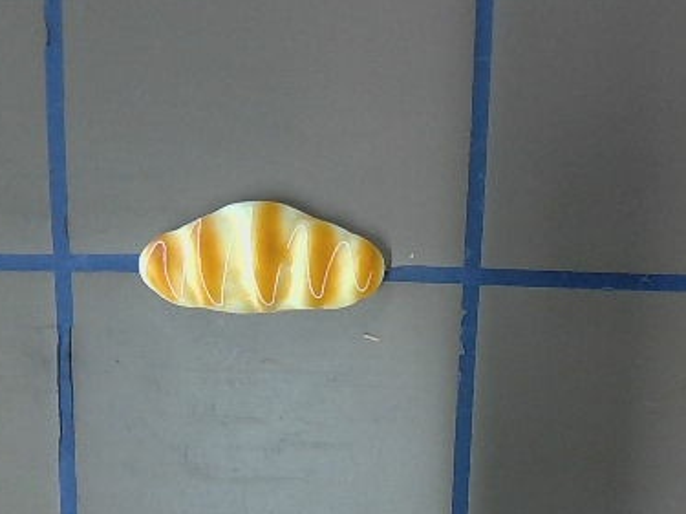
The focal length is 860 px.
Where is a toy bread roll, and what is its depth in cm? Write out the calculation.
Position in the image: (262, 260)
Endpoints: (139, 257), (383, 257)
Size in the image = 383 - 139 = 244 px
True size ≈ 13.9 cm
Distance = focal length · true size / size in the image = 860 · 13.9 / 244 = 49.0 cm
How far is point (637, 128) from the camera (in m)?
0.49
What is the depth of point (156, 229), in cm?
50.6
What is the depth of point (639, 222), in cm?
50.3
